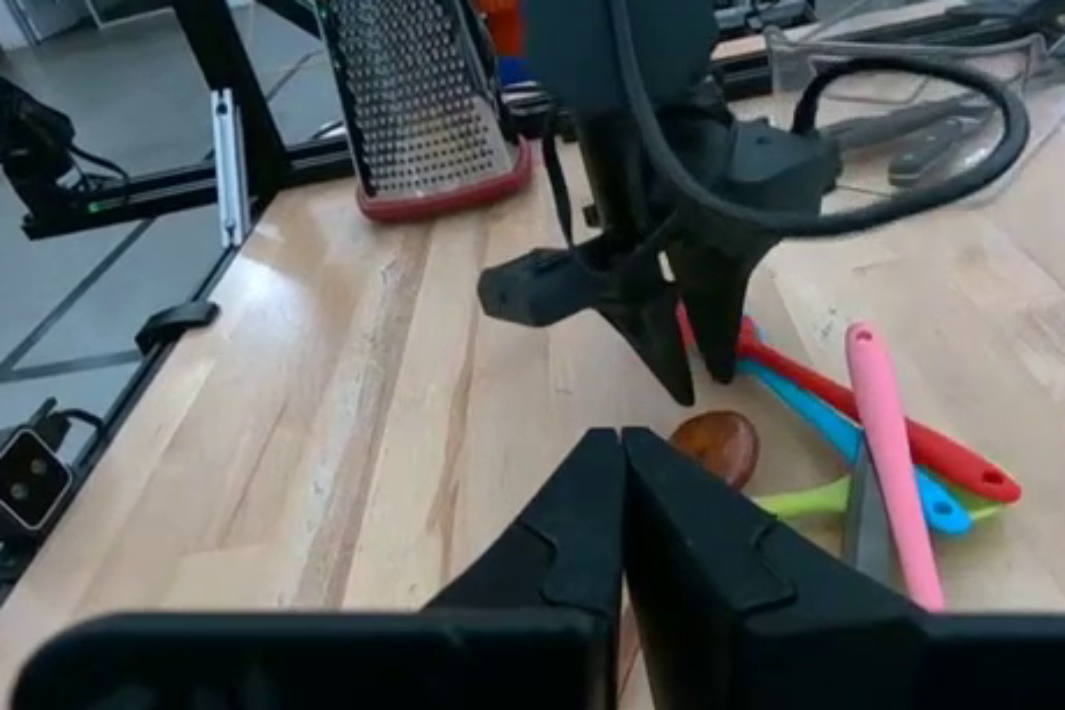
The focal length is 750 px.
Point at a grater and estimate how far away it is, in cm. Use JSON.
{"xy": [442, 161], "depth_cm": 62.6}
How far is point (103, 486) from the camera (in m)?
0.436
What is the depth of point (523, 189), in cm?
65.1
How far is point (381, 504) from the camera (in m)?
0.377
